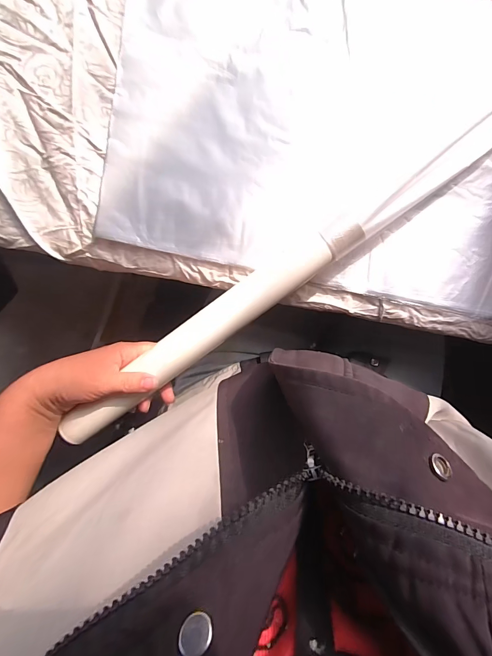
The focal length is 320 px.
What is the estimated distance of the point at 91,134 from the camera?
1.049ft

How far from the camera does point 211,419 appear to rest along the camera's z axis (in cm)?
24.2

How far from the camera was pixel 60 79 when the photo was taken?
1.011 ft

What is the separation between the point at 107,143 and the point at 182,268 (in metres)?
0.141

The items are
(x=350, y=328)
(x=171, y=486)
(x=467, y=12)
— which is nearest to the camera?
(x=171, y=486)

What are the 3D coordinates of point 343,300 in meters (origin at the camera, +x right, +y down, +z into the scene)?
(0.110, -0.034, 0.335)

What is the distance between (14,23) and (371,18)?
343mm

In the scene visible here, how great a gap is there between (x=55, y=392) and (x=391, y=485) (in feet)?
0.987

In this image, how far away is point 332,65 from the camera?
11.17 inches

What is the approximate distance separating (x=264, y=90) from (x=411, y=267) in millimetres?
236

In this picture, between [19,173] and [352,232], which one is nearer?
[352,232]

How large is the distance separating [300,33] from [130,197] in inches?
9.29

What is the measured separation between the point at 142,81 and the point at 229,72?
0.084m

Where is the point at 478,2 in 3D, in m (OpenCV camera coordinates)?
(0.235, -0.330, 0.253)

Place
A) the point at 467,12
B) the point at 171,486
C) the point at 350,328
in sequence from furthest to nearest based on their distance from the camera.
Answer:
the point at 350,328 > the point at 467,12 > the point at 171,486

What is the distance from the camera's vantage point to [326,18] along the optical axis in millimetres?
273

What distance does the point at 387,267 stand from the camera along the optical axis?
31.7cm

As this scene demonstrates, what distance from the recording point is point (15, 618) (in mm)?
176

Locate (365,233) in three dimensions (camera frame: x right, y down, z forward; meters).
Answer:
(0.116, -0.093, 0.280)

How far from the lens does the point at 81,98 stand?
0.312 m

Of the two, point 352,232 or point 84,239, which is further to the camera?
point 84,239

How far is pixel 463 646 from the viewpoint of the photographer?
10.1 centimetres

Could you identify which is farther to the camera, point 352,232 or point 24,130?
point 24,130
